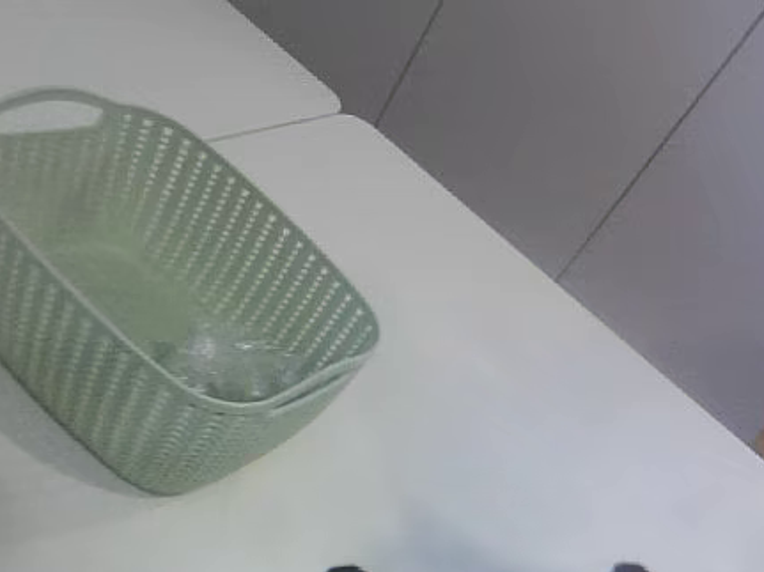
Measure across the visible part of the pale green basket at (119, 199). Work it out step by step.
Real span ≈ 17.2 cm
Edge pixels: (22, 383), (235, 170)
Span in pixels = √((235 − 22)² + (383 − 170)²) = 301 px
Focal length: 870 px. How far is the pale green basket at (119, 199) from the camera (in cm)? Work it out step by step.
Depth = focal length × real span / span in pixels = 870 × 17.2 / 301 = 49.7 cm
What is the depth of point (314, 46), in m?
1.422
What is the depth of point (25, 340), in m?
0.418
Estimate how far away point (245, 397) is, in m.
0.472
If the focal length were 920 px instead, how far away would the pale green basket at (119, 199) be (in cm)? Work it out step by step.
Depth = focal length × real span / span in pixels = 920 × 17.2 / 301 = 52.6 cm
